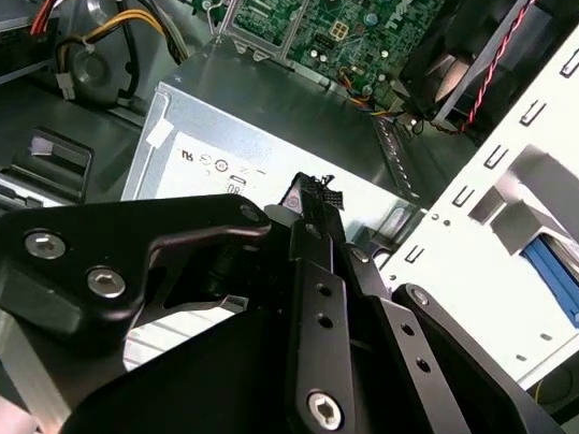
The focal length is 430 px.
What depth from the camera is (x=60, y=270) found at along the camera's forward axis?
0.07m

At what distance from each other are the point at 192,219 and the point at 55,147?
0.498 feet

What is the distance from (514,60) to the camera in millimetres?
176

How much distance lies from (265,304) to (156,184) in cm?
12.8

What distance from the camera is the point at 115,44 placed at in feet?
1.06

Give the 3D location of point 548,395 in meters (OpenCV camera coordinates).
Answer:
(1.038, 0.717, 1.676)

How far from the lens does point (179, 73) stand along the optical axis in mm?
209

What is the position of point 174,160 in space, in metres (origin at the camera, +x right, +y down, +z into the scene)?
(-0.056, -0.028, 0.209)

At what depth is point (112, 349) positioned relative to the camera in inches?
2.80

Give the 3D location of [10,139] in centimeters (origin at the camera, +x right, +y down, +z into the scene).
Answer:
(-17.5, -4.9, 26.4)

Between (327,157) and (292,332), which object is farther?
(327,157)

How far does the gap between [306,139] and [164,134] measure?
70mm

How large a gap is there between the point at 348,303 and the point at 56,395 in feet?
0.23

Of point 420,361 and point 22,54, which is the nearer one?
point 420,361

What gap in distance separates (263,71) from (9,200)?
0.551ft

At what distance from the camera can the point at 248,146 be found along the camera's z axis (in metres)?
0.20

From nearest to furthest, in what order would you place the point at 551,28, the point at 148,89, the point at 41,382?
the point at 41,382, the point at 551,28, the point at 148,89

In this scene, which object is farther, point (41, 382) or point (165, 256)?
point (165, 256)

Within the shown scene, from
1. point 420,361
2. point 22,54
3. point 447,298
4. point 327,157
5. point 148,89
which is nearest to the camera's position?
point 420,361

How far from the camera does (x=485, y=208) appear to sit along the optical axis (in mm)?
351

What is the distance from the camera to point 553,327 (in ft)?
1.52

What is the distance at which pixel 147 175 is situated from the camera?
214 millimetres

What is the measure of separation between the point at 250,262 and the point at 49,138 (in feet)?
0.51
